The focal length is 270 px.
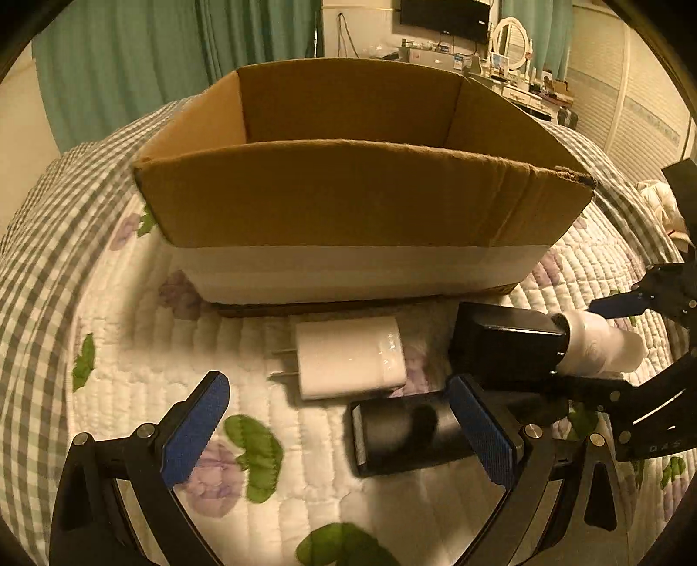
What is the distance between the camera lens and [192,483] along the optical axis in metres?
0.100

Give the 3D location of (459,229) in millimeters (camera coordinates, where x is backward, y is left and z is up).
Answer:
(-102, -51, 29)

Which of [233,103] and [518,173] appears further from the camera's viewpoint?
[233,103]

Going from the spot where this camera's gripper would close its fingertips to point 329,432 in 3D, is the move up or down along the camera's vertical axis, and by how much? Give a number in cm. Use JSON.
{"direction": "down", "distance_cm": 3.4}

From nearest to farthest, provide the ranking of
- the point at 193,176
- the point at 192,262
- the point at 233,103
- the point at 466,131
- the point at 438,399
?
the point at 193,176 < the point at 192,262 < the point at 438,399 < the point at 233,103 < the point at 466,131

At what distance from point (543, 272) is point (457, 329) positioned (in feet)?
0.369

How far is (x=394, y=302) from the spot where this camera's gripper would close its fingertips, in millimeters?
57

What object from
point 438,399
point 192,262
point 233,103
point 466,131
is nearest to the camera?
point 192,262

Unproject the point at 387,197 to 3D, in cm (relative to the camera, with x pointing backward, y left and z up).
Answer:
(-8.6, -1.7, 3.5)

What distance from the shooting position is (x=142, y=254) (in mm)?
168

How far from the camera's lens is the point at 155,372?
0.126 m

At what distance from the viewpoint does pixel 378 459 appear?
109 mm

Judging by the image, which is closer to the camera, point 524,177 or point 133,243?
point 524,177

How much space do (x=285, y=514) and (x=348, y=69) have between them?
320mm

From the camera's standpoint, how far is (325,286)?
0.128 m

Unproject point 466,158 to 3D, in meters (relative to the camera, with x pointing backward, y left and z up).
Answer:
(-0.073, -0.042, 0.046)

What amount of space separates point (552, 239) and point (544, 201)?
0.134 feet

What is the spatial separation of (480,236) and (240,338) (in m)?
0.136

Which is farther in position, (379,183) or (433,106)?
(433,106)

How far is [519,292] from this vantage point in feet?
0.569

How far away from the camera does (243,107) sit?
18.9 cm

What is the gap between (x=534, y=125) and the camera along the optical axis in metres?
0.120

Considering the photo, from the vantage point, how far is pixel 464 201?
0.089 meters

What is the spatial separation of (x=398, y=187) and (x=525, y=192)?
5.8 cm

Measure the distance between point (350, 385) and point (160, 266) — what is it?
0.510ft

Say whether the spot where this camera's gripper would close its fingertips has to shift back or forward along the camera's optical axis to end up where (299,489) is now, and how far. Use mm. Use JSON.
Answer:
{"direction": "back", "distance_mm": 24}

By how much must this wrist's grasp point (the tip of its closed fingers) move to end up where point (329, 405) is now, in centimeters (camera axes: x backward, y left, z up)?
(-0.1, 0.5, -2.1)
